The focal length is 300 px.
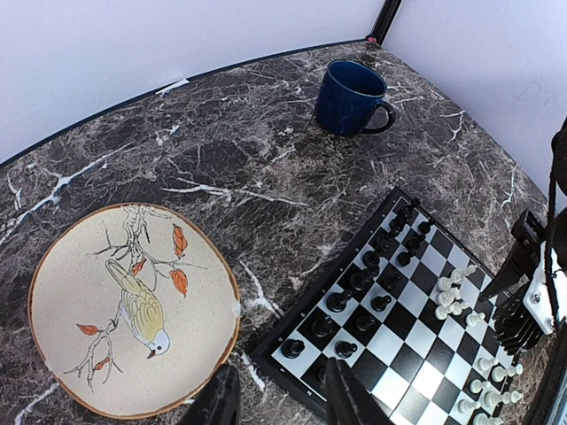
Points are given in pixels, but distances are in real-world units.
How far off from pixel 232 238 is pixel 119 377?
0.179 meters

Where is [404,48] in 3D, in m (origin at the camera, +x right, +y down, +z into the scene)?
(0.349, -0.449, 0.691)

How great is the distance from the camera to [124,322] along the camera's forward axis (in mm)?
239

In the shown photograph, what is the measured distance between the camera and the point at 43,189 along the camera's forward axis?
29.8 centimetres

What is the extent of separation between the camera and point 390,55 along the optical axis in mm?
653

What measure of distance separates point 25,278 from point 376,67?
717 millimetres

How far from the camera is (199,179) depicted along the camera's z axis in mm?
348

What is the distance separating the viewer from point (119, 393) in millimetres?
201

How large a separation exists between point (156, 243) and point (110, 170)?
0.410 ft

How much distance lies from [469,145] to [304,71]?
356 mm

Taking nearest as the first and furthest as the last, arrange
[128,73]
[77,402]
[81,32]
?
[77,402]
[81,32]
[128,73]

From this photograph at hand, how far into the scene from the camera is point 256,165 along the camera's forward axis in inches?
14.74

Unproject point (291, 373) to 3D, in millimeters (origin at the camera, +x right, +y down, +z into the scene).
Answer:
(13, 139, 240)

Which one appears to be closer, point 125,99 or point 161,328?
point 161,328

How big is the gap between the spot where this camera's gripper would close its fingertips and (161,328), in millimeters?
191

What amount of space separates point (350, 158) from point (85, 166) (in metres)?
0.353

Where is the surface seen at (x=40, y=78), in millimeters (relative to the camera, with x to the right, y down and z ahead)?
(-307, -176, 286)

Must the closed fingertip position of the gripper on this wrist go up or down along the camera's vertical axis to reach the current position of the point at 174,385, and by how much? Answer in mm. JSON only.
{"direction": "down", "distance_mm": 88}

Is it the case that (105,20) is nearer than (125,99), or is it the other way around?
(105,20)

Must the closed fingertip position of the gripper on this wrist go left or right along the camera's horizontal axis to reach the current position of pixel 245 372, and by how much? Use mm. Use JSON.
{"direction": "left", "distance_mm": 29}

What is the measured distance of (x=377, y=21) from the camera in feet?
2.271

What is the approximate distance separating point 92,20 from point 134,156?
19.3cm

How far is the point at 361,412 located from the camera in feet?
0.200

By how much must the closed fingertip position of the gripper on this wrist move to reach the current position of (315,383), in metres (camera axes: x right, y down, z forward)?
(0.033, 0.096, 0.145)

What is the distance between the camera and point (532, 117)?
48.7cm

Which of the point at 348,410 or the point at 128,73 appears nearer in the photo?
the point at 348,410

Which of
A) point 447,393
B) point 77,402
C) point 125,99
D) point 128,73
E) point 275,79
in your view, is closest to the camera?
point 77,402
